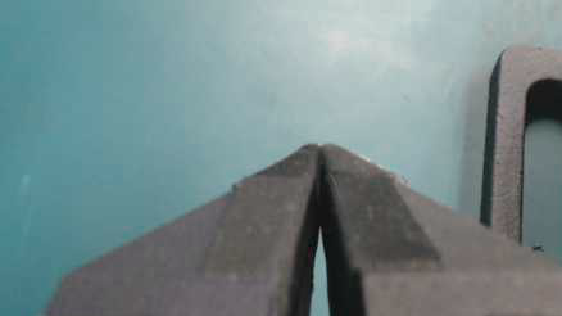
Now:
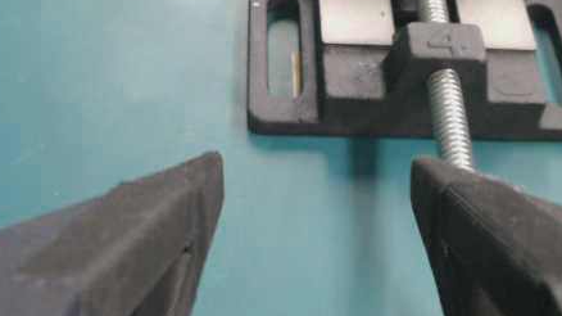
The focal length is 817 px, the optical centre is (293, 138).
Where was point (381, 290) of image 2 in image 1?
out of view
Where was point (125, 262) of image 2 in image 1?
on the gripper
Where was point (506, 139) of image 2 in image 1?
out of view
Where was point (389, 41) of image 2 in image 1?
out of view
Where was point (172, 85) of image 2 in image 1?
out of view
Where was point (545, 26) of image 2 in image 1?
out of view
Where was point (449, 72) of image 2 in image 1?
out of view
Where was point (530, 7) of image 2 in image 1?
out of view
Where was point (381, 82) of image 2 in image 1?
out of view
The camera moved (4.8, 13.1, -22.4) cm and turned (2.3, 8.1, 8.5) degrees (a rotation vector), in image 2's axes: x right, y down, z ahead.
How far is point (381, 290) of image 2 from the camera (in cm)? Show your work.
In image 1: out of view, so can't triangulate
Depth ~ 32.3 cm
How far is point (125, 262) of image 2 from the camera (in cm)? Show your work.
In image 1: it moves with the camera, so can't triangulate
Depth ~ 10.6 cm
